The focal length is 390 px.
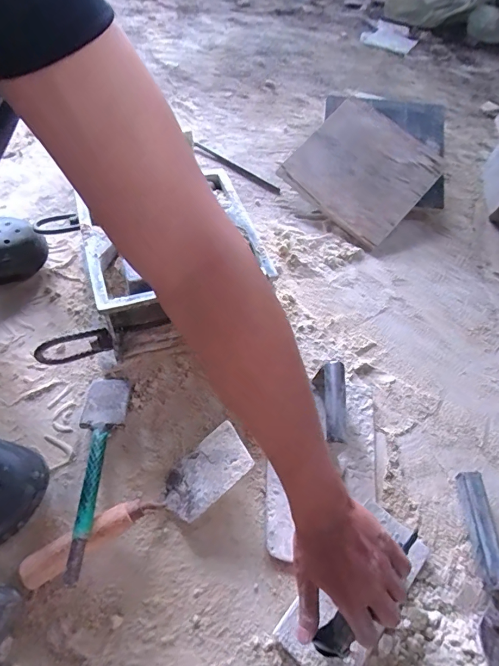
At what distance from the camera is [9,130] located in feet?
1.552

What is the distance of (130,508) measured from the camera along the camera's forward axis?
434mm

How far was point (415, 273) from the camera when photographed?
71.9 cm

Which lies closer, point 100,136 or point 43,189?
point 100,136

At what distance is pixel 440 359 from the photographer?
0.624 metres

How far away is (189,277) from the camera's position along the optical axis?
24.1cm

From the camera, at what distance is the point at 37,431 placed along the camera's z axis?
1.653 feet

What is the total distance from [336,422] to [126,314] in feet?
0.957

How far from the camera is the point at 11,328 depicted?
0.576 meters

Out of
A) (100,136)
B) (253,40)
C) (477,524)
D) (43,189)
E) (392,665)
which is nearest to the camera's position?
(100,136)

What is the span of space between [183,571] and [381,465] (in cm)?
27.4

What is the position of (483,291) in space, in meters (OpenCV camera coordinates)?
(0.429, -0.075, 0.721)

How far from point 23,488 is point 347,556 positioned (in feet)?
1.093

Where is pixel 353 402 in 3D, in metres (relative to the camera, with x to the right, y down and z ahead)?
(0.146, 0.098, 0.555)

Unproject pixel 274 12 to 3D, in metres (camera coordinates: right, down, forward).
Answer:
(0.079, -1.026, 1.260)

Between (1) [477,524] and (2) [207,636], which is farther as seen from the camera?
(1) [477,524]

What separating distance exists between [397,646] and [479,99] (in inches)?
55.34

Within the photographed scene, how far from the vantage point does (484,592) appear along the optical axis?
0.447 m

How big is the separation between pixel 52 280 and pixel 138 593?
1.520 feet

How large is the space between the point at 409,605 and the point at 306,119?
0.967 meters

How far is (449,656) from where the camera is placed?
40.2 cm

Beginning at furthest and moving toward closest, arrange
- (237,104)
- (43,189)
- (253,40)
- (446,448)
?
(253,40) > (237,104) > (43,189) > (446,448)
